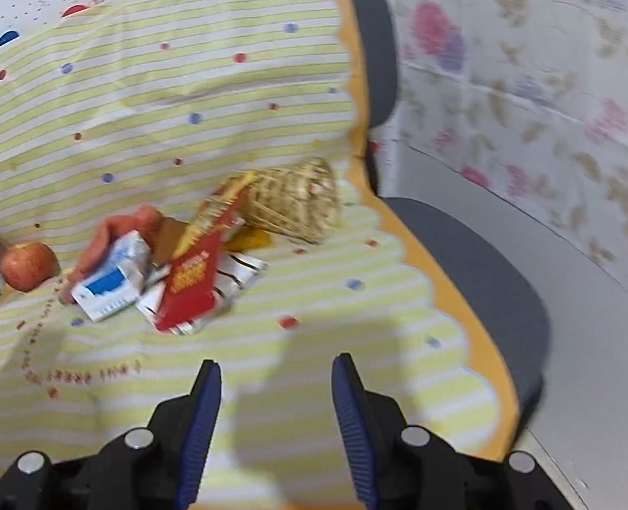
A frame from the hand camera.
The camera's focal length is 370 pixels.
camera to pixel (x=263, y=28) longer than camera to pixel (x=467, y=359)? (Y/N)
Y
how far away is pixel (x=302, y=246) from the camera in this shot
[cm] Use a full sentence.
Looking through the camera, pixel (x=302, y=246) is about 42.4 cm away.
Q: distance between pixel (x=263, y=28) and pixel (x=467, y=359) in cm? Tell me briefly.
Straight-line distance, pixel (x=263, y=28) to pixel (x=467, y=359): 43.8 cm.
